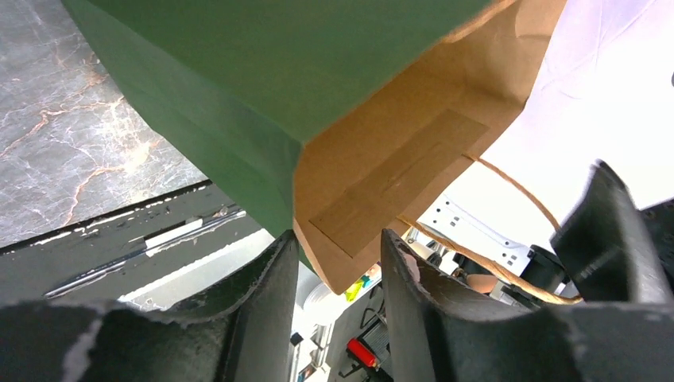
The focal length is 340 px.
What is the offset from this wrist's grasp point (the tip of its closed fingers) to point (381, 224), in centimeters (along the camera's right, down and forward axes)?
(2.6, 0.1, 6.3)

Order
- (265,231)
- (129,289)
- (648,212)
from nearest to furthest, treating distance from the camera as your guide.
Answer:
1. (648,212)
2. (129,289)
3. (265,231)

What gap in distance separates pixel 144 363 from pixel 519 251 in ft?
1.863

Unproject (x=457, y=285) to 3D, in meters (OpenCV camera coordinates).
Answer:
(0.029, 0.023, 0.086)

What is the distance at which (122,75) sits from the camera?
0.241 meters

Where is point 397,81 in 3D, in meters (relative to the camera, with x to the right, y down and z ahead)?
(0.048, -0.097, 0.303)

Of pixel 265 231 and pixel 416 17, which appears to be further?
pixel 265 231

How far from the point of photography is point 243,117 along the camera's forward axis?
120 millimetres

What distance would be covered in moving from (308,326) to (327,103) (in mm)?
856

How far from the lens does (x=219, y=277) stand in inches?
20.65

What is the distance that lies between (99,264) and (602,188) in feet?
1.448

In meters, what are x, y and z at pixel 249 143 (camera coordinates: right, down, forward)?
(-0.035, -0.019, 0.131)

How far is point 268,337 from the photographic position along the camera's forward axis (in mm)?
80

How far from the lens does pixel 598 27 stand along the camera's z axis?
0.561 m

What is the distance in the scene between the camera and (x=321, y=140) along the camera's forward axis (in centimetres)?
26.3

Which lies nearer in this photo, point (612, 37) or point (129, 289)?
point (129, 289)

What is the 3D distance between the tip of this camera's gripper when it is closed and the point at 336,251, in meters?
0.055

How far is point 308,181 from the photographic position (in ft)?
0.785

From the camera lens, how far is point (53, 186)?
0.300 m

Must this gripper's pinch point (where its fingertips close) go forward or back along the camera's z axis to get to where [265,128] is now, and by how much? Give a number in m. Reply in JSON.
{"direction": "back", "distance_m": 0.038}

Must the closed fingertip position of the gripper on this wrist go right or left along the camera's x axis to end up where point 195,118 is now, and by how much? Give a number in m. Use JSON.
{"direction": "left", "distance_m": 0.069}

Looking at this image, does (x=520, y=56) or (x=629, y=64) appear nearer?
(x=520, y=56)

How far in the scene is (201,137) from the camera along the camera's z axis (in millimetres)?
183

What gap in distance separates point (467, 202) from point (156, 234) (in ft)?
2.237

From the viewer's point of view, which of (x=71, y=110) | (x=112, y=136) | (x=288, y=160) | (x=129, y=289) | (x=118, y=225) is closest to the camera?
(x=288, y=160)

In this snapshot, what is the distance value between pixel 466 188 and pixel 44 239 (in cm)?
77.0

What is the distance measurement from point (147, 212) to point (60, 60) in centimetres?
17.1
